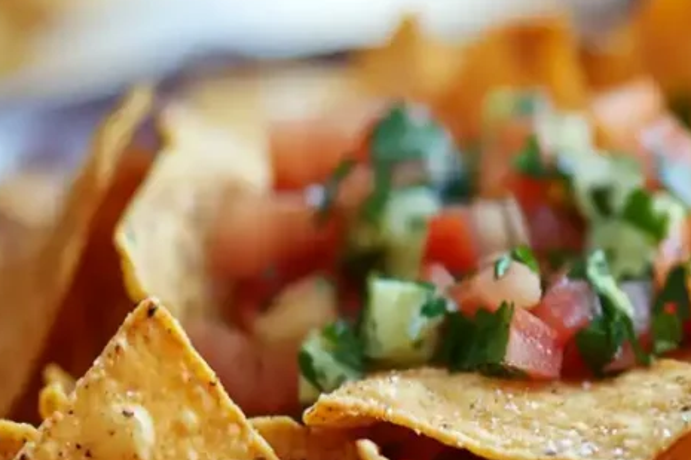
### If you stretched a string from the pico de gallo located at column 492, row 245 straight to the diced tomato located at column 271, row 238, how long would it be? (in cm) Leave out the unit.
3.5

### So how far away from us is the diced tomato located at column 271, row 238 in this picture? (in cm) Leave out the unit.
36.6

